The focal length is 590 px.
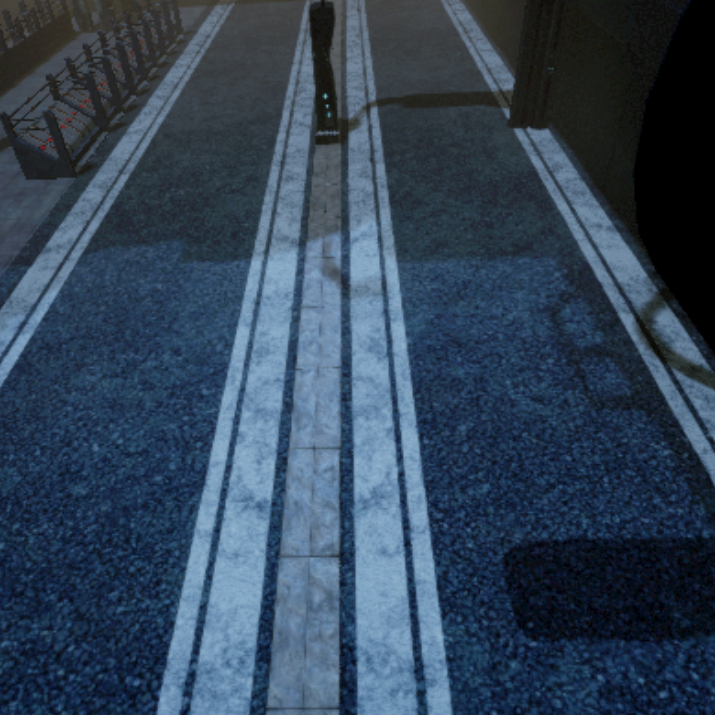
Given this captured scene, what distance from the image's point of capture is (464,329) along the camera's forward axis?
7.69m

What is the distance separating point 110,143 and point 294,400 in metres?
9.20

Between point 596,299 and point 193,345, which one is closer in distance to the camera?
point 193,345

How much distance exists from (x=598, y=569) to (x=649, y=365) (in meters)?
2.93

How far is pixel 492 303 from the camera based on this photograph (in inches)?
318

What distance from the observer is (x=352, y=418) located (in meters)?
6.61

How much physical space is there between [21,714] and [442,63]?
1672cm

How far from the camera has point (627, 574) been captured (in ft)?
16.9

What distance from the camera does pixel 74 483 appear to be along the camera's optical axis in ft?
19.7

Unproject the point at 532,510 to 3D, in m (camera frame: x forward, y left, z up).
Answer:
(5.65, -1.67, -1.46)

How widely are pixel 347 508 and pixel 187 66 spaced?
15.6 metres

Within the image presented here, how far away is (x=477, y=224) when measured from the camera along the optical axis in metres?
9.67

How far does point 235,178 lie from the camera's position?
11.3m

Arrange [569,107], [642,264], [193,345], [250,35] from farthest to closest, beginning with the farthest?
[250,35], [569,107], [642,264], [193,345]

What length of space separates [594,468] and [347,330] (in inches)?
135

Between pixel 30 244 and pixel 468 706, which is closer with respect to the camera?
pixel 468 706

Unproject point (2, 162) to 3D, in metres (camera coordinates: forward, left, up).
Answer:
(12.21, 7.51, 4.13)

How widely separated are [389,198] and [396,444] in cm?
559

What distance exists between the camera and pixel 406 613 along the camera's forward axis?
4.93 meters

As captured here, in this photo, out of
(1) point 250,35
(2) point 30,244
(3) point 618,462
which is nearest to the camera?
(3) point 618,462

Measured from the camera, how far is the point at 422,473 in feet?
19.7

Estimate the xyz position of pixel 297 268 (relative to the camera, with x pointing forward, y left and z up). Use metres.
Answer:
(8.92, 0.91, 1.35)
